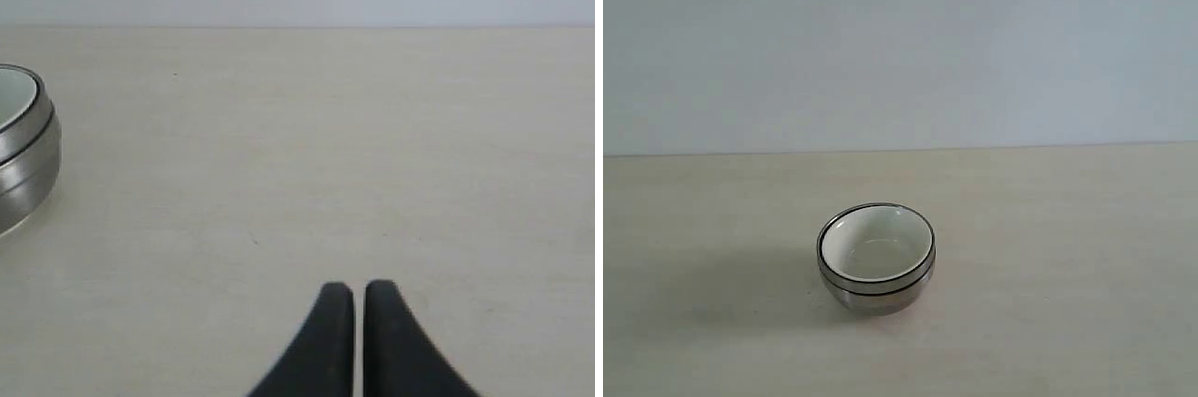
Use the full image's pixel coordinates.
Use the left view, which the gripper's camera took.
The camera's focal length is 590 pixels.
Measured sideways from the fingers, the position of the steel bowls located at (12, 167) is 20.8 centimeters to the left.
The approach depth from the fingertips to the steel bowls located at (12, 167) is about 24.1 centimeters.
